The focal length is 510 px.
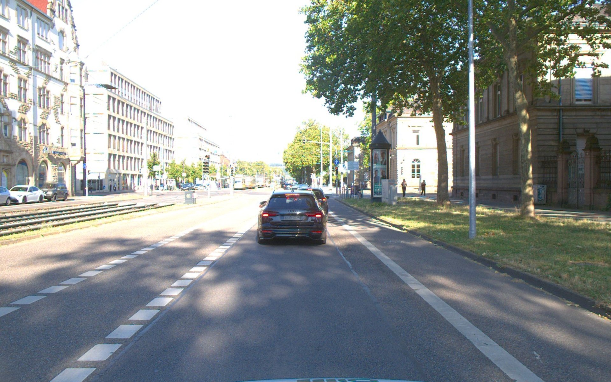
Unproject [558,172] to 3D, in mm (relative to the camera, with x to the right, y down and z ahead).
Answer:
(13146, -798, 27221)

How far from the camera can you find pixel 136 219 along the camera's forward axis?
22117 mm

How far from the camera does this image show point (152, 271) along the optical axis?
9227mm

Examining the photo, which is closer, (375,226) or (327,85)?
(375,226)

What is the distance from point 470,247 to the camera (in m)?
12.0

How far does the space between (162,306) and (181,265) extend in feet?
11.1

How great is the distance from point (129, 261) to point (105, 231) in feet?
21.9

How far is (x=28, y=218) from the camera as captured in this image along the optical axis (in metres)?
23.9

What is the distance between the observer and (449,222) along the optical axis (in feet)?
61.5

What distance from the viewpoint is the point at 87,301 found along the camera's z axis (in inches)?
271

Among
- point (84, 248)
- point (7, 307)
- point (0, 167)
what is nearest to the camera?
point (7, 307)

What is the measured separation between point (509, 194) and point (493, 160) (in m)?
3.66

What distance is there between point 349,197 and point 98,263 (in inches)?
1477

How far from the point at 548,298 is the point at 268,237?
7475mm

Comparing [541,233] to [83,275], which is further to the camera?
[541,233]

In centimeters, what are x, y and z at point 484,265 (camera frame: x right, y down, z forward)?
(347, 148, 1024)

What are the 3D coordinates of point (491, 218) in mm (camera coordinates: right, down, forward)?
(6811, 1100, 19378)

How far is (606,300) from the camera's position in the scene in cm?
650

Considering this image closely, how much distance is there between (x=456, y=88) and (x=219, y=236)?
20.3 metres

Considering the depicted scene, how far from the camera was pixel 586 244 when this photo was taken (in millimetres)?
11186

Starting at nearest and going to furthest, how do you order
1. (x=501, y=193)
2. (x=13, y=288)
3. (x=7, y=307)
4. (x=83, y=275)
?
(x=7, y=307)
(x=13, y=288)
(x=83, y=275)
(x=501, y=193)

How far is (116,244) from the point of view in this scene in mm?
13229
